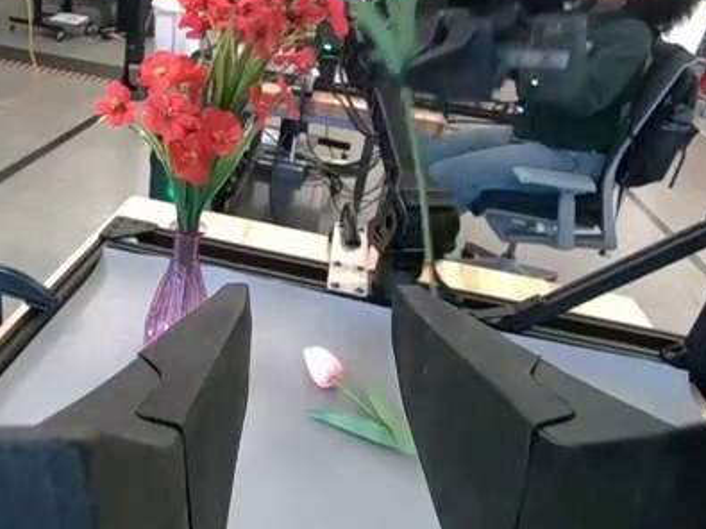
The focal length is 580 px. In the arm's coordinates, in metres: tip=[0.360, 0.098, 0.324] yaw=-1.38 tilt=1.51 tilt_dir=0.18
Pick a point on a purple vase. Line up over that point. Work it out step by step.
Purple vase: at (183, 292)
Spot straight below the gripper: below the picture
Error right in the picture ≈ -0.070 m
Error up in the picture ≈ 0.370 m
Picture right, in the arm's axes = (cos(yaw), sin(yaw)) = (cos(-1.38), sin(-1.38)) = (0.190, -0.982)
Picture up, in the arm's axes = (-sin(yaw), cos(yaw)) = (0.982, 0.190)
Move = error right × picture right + error up × picture up = -0.070 × (0.190, -0.982) + 0.370 × (0.982, 0.190) = (0.350, 0.139) m
Target = tip + move = (0.360, 0.098) + (0.350, 0.139) = (0.710, 0.237) m
Distance to move = √(0.350² + 0.139²) = 0.377 m
Lined up already (within 0.02 m)? 0.377 ≥ 0.02, so no
